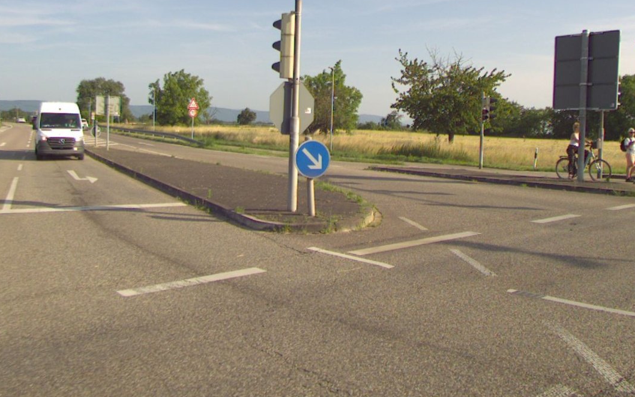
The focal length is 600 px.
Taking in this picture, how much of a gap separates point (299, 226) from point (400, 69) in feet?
138

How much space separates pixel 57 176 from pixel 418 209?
11.5m

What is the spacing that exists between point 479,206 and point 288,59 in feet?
17.0

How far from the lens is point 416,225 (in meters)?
9.81

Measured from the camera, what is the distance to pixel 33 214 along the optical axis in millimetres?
10510

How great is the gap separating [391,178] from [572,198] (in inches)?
247

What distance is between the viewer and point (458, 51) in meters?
47.6

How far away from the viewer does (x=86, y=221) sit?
978cm

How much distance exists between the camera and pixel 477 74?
4804 centimetres

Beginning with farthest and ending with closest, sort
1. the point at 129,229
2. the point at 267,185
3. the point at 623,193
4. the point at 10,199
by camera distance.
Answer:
the point at 623,193
the point at 267,185
the point at 10,199
the point at 129,229

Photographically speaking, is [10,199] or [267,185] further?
[267,185]

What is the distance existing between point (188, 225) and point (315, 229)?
2.10 meters

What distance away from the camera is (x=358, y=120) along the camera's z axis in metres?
60.4

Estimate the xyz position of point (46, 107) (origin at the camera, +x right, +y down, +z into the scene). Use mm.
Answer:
(-12396, -3984, 26596)

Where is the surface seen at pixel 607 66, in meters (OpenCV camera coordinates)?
(8.58, -3.75, 17.69)

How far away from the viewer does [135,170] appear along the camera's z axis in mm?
18964

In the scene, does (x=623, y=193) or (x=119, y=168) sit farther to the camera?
(x=119, y=168)

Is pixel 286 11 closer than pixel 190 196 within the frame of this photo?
Yes

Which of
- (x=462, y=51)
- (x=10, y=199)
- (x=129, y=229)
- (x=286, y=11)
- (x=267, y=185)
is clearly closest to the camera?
(x=129, y=229)

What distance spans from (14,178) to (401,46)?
3610cm

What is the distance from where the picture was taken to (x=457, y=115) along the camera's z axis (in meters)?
46.2

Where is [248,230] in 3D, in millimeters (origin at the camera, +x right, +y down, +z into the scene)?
(-1055, 473, 9182)

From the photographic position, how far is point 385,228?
943 cm
